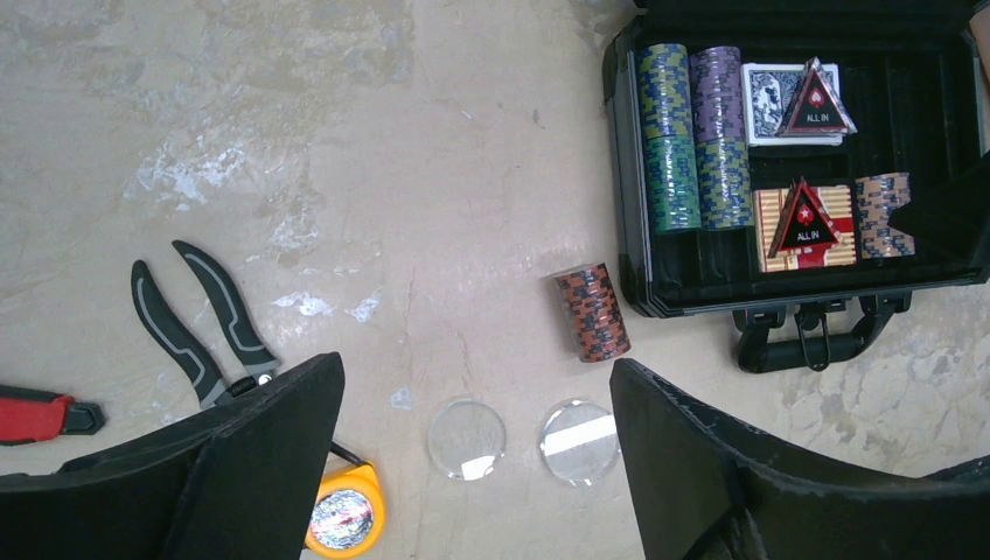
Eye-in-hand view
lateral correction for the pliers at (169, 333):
left
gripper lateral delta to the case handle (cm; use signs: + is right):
+26.6
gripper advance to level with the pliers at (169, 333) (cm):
11.0
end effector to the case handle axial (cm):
15.3
